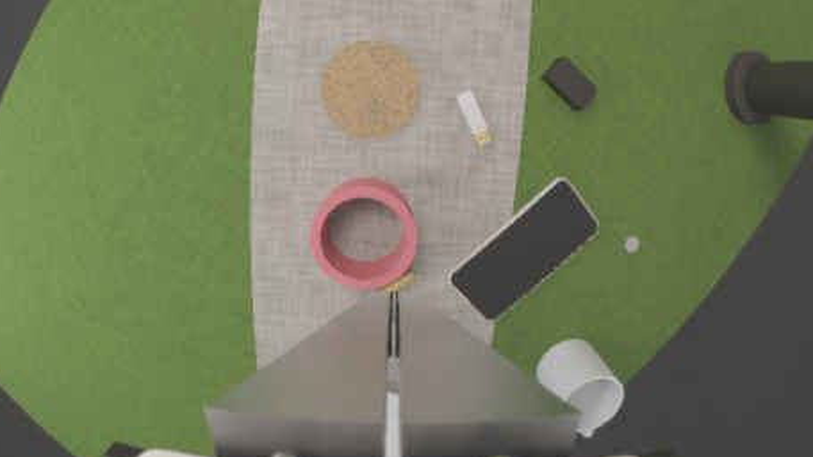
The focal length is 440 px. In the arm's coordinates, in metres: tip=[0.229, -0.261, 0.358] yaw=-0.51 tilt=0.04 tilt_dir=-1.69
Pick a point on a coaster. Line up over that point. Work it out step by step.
Coaster: pixel (369, 90)
Going straight down, the gripper lands at: (391, 180)
Error right in the picture ~ -0.021 m
Error up in the picture ~ 0.085 m
Picture right, in the arm's axes = (cos(yaw), sin(yaw)) = (cos(-0.51), sin(-0.51)) = (0.873, -0.488)
Picture up, in the arm's axes = (-sin(yaw), cos(yaw)) = (0.488, 0.873)
Move = error right * picture right + error up * picture up = -0.021 * (0.873, -0.488) + 0.085 * (0.488, 0.873) = (0.023, 0.084) m
Target = tip + move = (0.229, -0.261) + (0.023, 0.084) = (0.252, -0.177) m
Distance to move = sqrt(0.023**2 + 0.084**2) = 0.087 m
Lined up before moving (within 0.02 m)? 0.087 >= 0.02, so no
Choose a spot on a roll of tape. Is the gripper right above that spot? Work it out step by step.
Roll of tape: pixel (362, 268)
Going straight down, the gripper lands at: (391, 180)
Error right in the picture ~ -0.026 m
Error up in the picture ~ -0.082 m
Picture right, in the arm's axes = (cos(yaw), sin(yaw)) = (cos(-0.51), sin(-0.51)) = (0.873, -0.488)
Picture up, in the arm's axes = (-sin(yaw), cos(yaw)) = (0.488, 0.873)
Move = error right * picture right + error up * picture up = -0.026 * (0.873, -0.488) + (-0.082) * (0.488, 0.873) = (-0.063, -0.059) m
Target = tip + move = (0.229, -0.261) + (-0.063, -0.059) = (0.166, -0.320) m
Distance to move = sqrt((-0.063)**2 + (-0.059)**2) = 0.086 m
Lined up (within 0.02 m)? 0.086 >= 0.02, so no
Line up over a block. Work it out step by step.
Block: pixel (569, 84)
Going straight down, the gripper lands at: (391, 180)
Error right in the picture ~ 0.166 m
Error up in the picture ~ 0.099 m
Picture right, in the arm's axes = (cos(yaw), sin(yaw)) = (cos(-0.51), sin(-0.51)) = (0.873, -0.488)
Picture up, in the arm's axes = (-sin(yaw), cos(yaw)) = (0.488, 0.873)
Move = error right * picture right + error up * picture up = 0.166 * (0.873, -0.488) + 0.099 * (0.488, 0.873) = (0.193, 0.005) m
Target = tip + move = (0.229, -0.261) + (0.193, 0.005) = (0.422, -0.256) m
Distance to move = sqrt(0.193**2 + 0.005**2) = 0.193 m
Lined up before moving (within 0.02 m)? 0.193 >= 0.02, so no
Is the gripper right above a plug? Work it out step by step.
Plug: pixel (473, 116)
Going straight down, the gripper lands at: (391, 180)
Error right in the picture ~ 0.075 m
Error up in the picture ~ 0.063 m
Picture right, in the arm's axes = (cos(yaw), sin(yaw)) = (cos(-0.51), sin(-0.51)) = (0.873, -0.488)
Picture up, in the arm's axes = (-sin(yaw), cos(yaw)) = (0.488, 0.873)
Move = error right * picture right + error up * picture up = 0.075 * (0.873, -0.488) + 0.063 * (0.488, 0.873) = (0.096, 0.018) m
Target = tip + move = (0.229, -0.261) + (0.096, 0.018) = (0.325, -0.243) m
Distance to move = sqrt(0.096**2 + 0.018**2) = 0.098 m
Lined up (within 0.02 m)? 0.098 >= 0.02, so no
